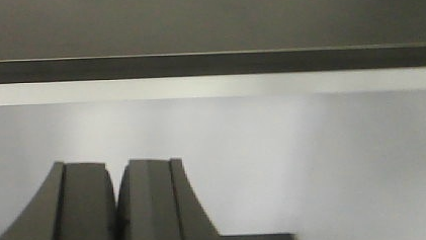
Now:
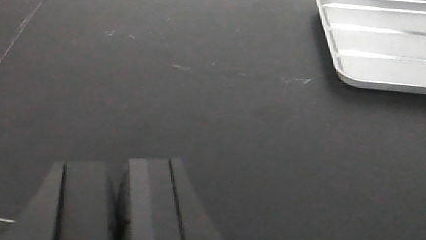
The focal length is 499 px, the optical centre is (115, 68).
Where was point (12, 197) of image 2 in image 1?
out of view
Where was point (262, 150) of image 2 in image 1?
[19, 13]
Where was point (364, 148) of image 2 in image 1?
[85, 4]
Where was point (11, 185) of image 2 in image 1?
out of view
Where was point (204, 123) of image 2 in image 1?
out of view
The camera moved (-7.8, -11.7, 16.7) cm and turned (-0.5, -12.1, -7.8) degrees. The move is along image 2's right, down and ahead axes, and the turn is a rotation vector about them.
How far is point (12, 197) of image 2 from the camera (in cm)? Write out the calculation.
In image 1: out of view, so can't triangulate
Depth by eye ≈ 30.3 cm
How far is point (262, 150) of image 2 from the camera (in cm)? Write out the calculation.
In image 1: (19, 13)
Lens distortion: small
Without the rotation = (19, 13) rotated by (0.5, 12.1, 7.8) degrees = (134, 4)
Shift in y = 4 - 150 = -146 px
Pixels from centre = 4 - 68 = -64 px
Depth = (focal length · move down - pixels from centre · move ahead) / shift = (499 · (-11.7) - (-64) · 16.7) / (-146) = (-5838.3 - (-1068.8)) / (-146) = -4769.5 / (-146) = 32.7 cm
